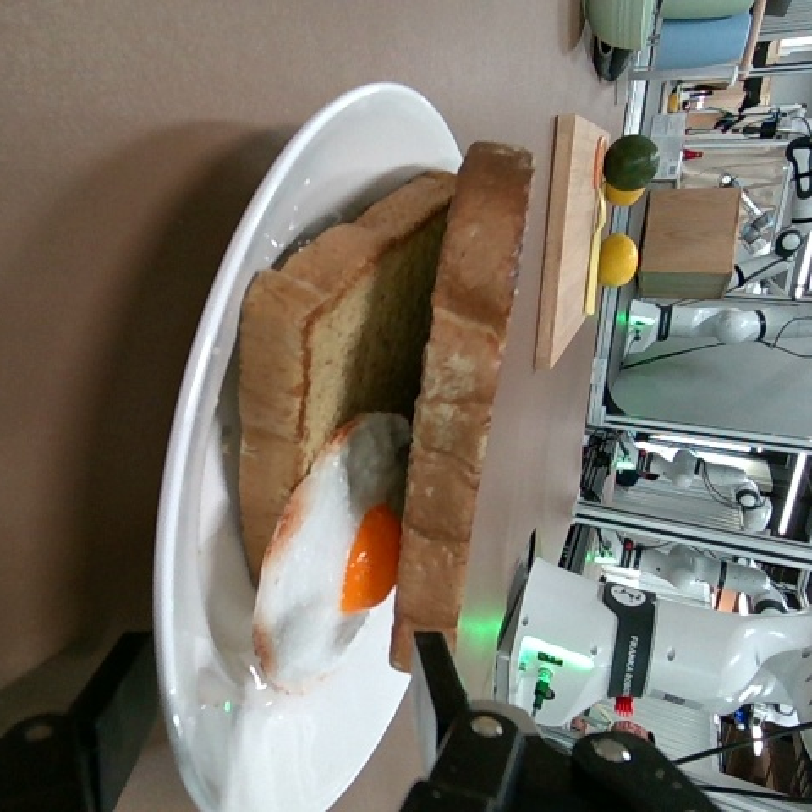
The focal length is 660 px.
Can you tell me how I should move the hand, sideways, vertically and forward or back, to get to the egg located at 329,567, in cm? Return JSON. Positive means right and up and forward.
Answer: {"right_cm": 1.1, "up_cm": 2.0, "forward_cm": 1.3}
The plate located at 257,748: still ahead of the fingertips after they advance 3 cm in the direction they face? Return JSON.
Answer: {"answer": false}
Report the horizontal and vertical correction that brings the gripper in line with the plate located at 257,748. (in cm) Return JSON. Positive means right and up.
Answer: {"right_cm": -0.9, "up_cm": -3.4}
